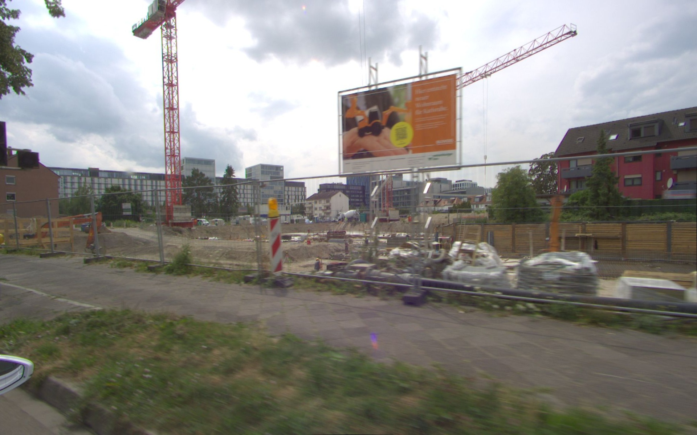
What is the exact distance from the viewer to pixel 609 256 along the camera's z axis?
1268 inches

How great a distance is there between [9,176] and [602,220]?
8541 cm

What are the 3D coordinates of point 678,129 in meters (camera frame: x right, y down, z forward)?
(38.56, -10.67, 41.66)

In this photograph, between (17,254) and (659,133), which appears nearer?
(17,254)

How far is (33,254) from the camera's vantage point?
43.5ft

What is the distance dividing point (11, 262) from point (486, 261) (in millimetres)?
13890

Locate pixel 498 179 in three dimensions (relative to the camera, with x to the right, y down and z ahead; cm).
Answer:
(1670, -475, 3987)

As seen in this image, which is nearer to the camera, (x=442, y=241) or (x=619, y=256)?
(x=619, y=256)

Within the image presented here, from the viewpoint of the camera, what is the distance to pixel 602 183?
33.9m

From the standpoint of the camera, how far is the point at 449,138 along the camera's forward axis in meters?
7.85

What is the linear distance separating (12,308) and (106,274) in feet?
8.84

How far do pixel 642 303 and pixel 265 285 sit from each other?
19.8ft

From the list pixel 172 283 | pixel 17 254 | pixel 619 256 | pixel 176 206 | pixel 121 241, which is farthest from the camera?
pixel 176 206

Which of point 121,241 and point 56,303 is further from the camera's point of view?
point 121,241

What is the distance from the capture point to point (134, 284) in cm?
731

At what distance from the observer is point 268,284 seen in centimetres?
673

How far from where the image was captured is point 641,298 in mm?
5122

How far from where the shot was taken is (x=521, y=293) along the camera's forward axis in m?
6.22

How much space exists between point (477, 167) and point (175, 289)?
224 inches

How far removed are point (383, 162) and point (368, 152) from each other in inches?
19.3

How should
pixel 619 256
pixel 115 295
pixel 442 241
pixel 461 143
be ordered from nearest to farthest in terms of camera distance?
1. pixel 115 295
2. pixel 461 143
3. pixel 619 256
4. pixel 442 241

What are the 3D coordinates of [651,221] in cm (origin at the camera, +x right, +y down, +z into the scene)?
(2694, -24, 3172)

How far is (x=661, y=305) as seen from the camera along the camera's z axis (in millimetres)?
4994
